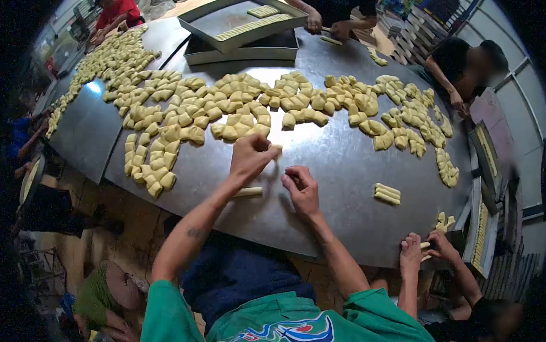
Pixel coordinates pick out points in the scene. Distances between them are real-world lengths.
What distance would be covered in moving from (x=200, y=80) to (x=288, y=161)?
38.8 cm

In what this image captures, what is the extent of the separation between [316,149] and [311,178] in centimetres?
11.9

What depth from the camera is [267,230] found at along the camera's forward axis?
1.334ft

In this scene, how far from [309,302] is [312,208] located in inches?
9.86

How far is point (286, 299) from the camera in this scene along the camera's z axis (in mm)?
356

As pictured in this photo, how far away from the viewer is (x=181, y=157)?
44.5cm

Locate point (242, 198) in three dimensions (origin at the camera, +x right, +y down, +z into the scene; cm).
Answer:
(-7.2, 6.6, 42.6)

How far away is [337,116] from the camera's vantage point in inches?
20.45

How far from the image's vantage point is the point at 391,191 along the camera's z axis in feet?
1.45

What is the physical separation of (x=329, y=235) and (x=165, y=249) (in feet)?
1.07

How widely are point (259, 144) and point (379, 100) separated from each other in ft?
1.69

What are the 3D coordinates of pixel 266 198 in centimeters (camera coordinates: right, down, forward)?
(-1.6, 6.6, 43.8)

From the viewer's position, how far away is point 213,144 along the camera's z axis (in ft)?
1.51

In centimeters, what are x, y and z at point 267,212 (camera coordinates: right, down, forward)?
(-1.3, 9.9, 42.7)

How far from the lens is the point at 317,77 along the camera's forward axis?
0.56m

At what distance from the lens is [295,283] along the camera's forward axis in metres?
0.39

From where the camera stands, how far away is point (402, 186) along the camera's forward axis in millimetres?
468

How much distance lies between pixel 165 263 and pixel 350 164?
19.52 inches
